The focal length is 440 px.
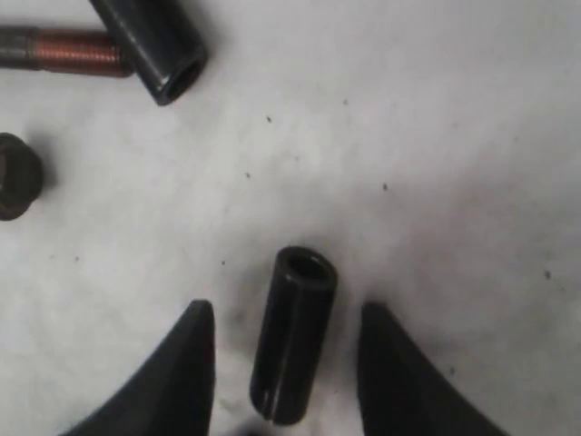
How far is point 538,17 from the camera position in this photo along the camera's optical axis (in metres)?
0.095

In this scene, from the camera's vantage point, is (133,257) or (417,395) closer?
(417,395)

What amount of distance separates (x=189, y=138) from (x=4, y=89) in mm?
56

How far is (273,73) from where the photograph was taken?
0.362ft

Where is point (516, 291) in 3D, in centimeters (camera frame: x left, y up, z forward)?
(-5.5, -2.3, 11.2)

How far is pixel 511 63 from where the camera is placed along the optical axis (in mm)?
99

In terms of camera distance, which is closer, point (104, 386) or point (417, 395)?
point (417, 395)

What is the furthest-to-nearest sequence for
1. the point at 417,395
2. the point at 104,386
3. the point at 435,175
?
the point at 104,386, the point at 435,175, the point at 417,395

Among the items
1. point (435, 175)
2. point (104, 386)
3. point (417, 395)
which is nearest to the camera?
point (417, 395)

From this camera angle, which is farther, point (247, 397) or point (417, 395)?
point (247, 397)

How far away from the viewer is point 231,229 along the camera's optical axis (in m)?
0.125

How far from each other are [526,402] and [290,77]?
10.4cm

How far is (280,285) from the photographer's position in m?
0.107

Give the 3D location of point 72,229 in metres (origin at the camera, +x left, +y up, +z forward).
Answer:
(0.067, -0.009, 0.136)

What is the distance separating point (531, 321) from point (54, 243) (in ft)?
0.448

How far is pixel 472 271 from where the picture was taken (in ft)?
0.371

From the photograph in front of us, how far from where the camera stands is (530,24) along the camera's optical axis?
96 mm

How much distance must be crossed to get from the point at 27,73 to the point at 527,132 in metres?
0.130

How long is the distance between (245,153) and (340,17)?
0.133 ft

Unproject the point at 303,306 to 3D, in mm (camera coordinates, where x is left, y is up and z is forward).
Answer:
(-2, -25, 105)

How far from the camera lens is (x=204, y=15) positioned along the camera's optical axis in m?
0.110

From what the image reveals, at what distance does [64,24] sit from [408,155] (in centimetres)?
9.7

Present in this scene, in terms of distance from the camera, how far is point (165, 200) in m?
0.127
